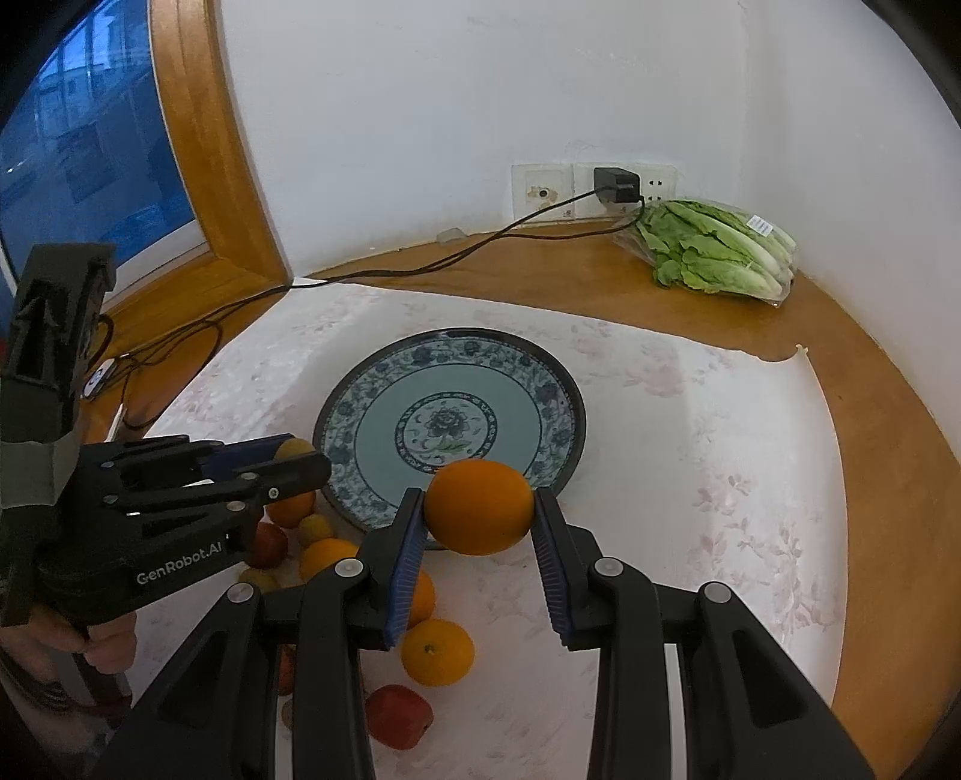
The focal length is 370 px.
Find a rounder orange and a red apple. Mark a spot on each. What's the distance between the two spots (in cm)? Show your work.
Rounder orange: pixel (478, 504), depth ≈ 10.3 cm
Red apple: pixel (398, 716), depth ≈ 11.0 cm
Offset in the image plane ≈ 10.6 cm
Depth offset = 11.0 - 10.3 = 0.7 cm
Total distance = √(offset in the image plane² + depth offset²) = √(10.6² + 0.7²) = 10.6 cm
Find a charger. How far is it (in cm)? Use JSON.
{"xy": [615, 185], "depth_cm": 37.7}
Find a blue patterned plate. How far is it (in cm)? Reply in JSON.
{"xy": [435, 399], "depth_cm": 25.9}
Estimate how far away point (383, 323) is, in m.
0.344
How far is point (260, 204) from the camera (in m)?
0.367
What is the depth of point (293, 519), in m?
0.186
